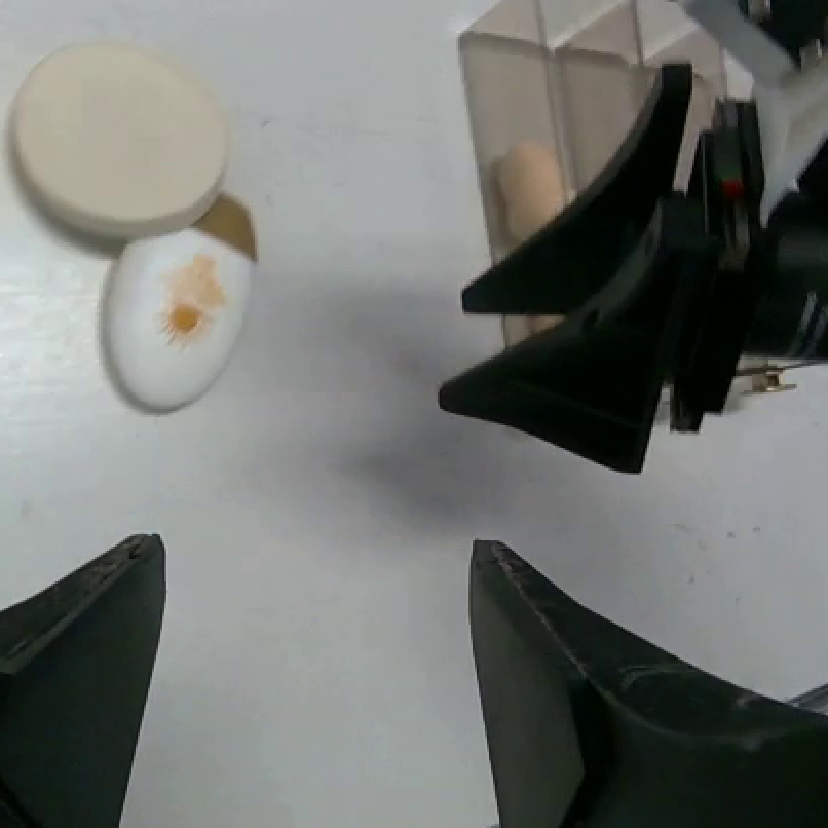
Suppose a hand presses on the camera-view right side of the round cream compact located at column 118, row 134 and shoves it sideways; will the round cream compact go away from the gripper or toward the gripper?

away from the gripper

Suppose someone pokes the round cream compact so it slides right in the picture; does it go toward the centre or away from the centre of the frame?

toward the centre

